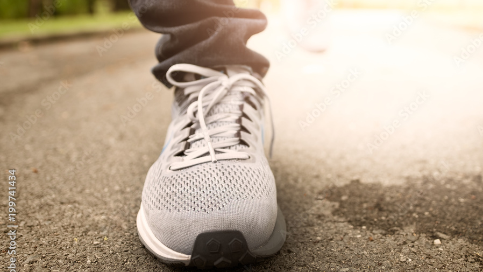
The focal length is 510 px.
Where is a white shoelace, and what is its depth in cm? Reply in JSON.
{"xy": [203, 106], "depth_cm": 45.8}
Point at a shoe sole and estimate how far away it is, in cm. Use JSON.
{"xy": [213, 246], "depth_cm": 35.8}
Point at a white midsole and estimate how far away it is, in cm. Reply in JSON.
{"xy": [155, 241], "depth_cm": 38.2}
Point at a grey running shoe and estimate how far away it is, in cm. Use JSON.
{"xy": [212, 175], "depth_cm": 39.4}
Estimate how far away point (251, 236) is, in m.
0.37
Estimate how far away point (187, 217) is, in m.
0.37
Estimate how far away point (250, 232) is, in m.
0.37
